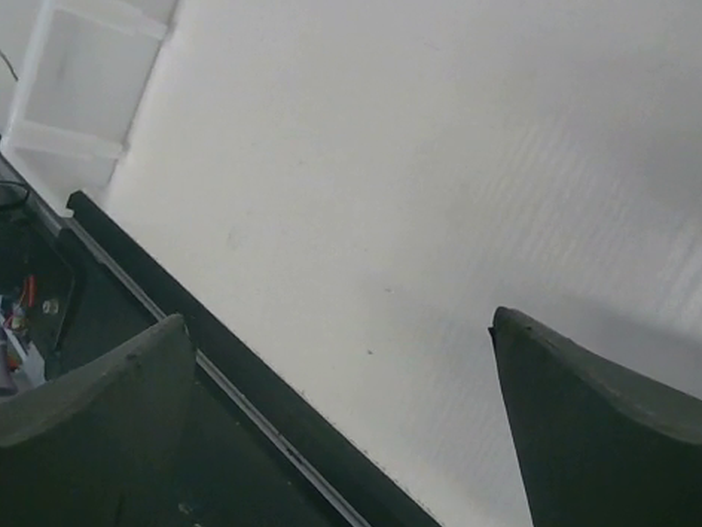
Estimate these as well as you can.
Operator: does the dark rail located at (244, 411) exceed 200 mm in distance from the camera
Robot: yep
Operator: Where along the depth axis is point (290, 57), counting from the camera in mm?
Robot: 305
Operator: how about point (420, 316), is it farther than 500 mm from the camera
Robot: nope
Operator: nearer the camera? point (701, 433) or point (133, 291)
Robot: point (701, 433)
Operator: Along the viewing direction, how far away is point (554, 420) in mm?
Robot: 109
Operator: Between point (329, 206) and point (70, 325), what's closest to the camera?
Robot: point (329, 206)
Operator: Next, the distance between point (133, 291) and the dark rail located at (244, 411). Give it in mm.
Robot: 136
